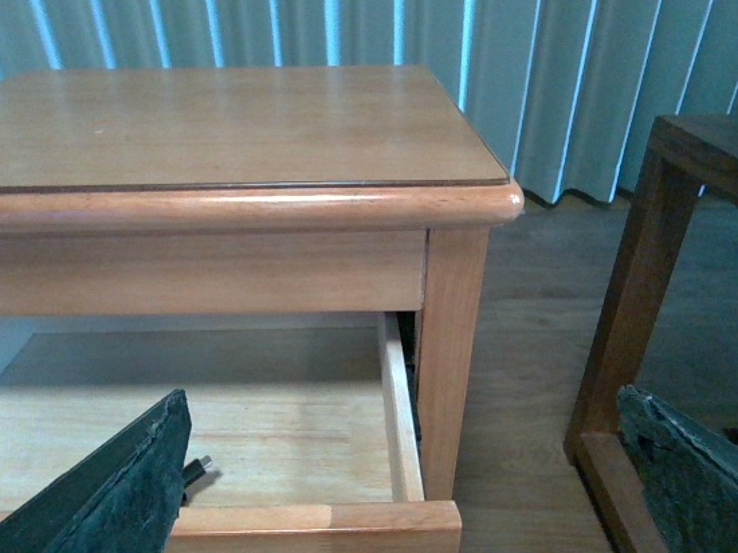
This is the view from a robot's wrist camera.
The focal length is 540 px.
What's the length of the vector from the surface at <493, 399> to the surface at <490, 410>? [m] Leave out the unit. 0.027
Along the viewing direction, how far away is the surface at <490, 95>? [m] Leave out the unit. 1.446
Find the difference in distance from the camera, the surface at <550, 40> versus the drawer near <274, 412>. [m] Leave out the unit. 0.987
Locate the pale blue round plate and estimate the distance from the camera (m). no pale blue round plate visible
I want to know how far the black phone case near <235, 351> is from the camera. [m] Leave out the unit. no black phone case in view
